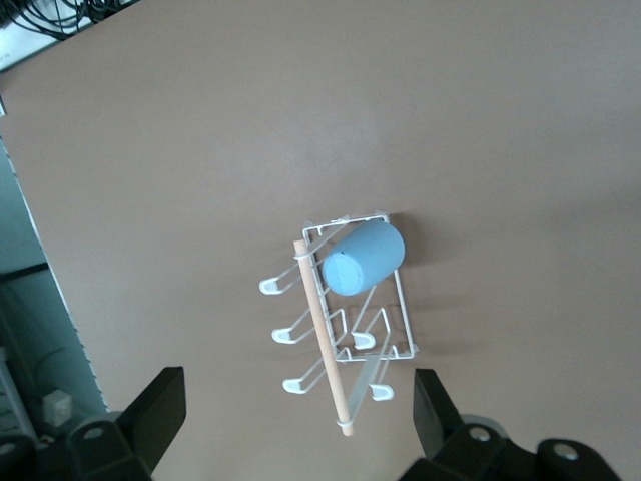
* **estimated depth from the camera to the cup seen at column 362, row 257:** 17.1 inches
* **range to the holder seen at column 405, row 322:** 23.5 inches
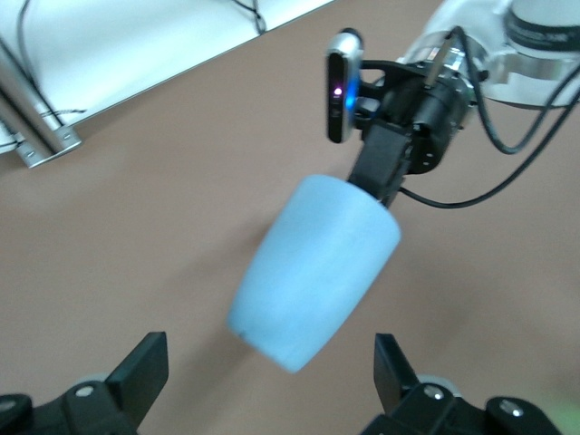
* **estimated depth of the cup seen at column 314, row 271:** 8.1 inches
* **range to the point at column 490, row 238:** 27.4 inches
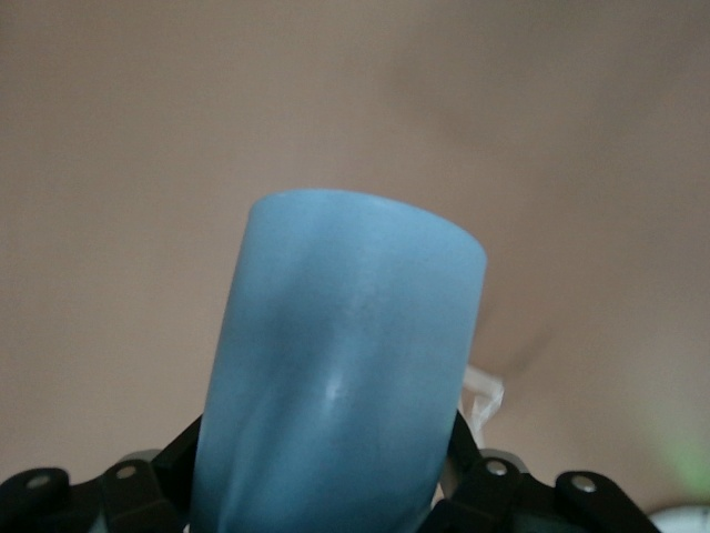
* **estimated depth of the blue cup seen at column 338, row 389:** 4.0 inches
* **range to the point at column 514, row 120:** 14.8 inches
